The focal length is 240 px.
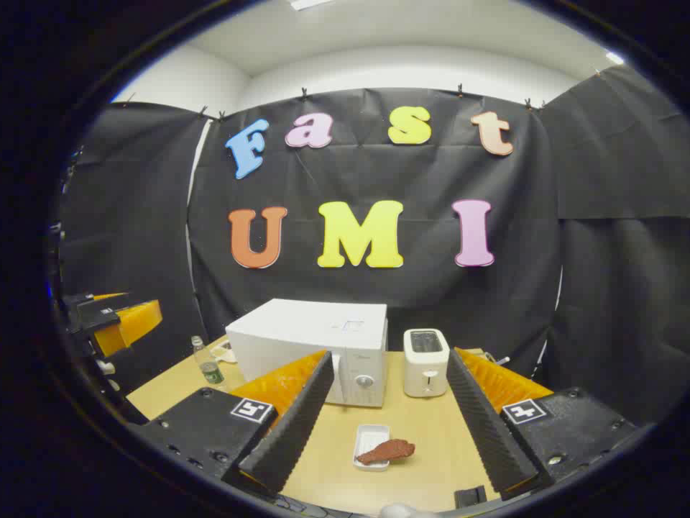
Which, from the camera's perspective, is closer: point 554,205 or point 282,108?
point 554,205

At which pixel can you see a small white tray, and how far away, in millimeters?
(369, 437), 364 millimeters

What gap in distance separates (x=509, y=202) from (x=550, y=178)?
31.0cm

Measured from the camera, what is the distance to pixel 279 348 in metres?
0.490

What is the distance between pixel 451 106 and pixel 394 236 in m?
0.811

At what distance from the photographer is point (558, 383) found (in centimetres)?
55.3

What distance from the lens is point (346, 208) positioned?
3.123 ft

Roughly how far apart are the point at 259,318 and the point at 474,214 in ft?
2.890

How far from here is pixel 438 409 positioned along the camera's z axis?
441 millimetres

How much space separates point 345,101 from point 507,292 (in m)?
1.274

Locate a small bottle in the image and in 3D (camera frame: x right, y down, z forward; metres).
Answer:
(209,367), at (-0.377, 0.312, 0.467)

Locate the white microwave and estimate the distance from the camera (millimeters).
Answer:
(310,338), 493 millimeters

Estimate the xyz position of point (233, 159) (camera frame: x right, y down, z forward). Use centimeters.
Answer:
(-61.0, -58.1, 99.9)

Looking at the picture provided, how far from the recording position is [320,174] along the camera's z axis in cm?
95.7

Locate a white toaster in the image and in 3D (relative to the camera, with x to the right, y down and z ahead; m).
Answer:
[425, 362], at (0.189, 0.291, 0.493)

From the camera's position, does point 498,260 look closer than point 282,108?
Yes

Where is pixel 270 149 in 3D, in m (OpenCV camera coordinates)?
(-0.387, -0.600, 0.971)

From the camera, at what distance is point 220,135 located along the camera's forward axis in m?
0.977

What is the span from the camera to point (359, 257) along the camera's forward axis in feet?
3.094

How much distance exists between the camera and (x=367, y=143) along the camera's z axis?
0.903 m

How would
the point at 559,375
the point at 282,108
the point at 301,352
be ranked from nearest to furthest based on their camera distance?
1. the point at 301,352
2. the point at 559,375
3. the point at 282,108
